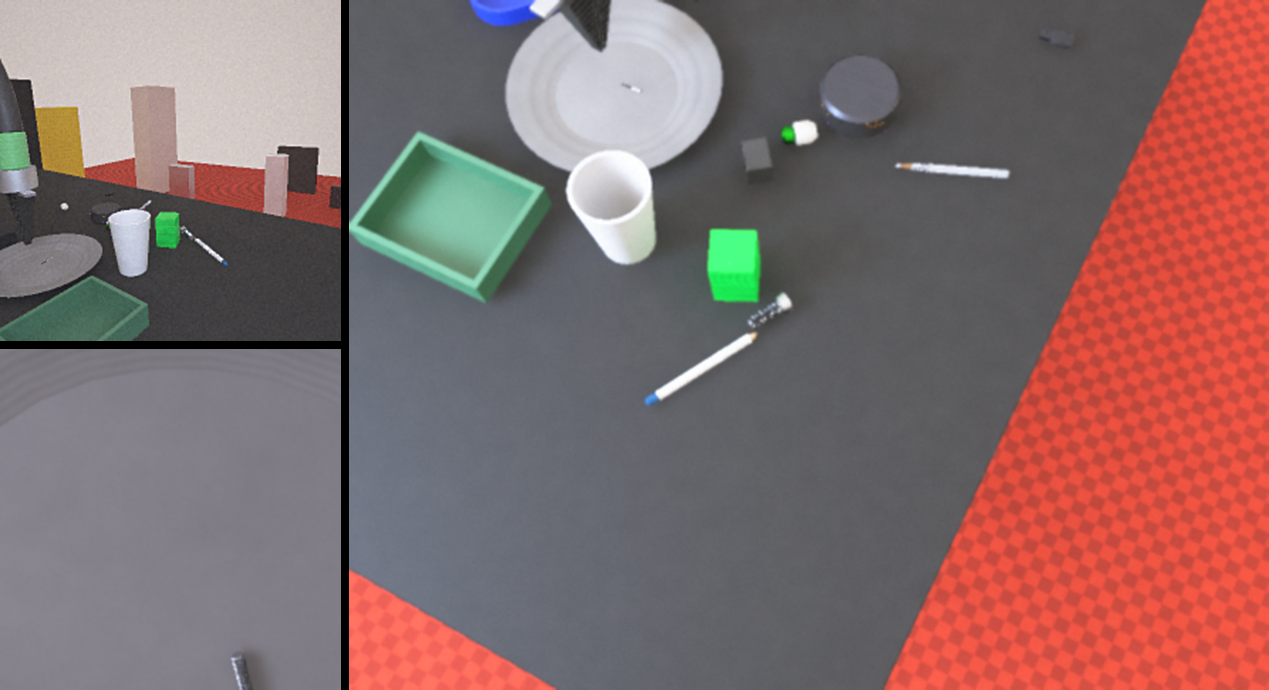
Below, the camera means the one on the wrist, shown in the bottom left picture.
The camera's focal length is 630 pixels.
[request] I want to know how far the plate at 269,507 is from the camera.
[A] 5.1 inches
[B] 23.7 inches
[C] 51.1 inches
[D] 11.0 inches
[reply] [A] 5.1 inches
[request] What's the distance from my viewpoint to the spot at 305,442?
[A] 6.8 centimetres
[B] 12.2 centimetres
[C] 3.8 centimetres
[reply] [B] 12.2 centimetres
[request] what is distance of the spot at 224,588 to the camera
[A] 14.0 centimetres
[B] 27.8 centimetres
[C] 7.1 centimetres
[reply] [A] 14.0 centimetres
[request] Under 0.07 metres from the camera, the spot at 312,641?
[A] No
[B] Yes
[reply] [A] No
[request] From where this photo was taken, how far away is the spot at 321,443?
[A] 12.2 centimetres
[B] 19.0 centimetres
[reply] [A] 12.2 centimetres
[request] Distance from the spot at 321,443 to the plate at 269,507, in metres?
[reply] 0.017 metres.
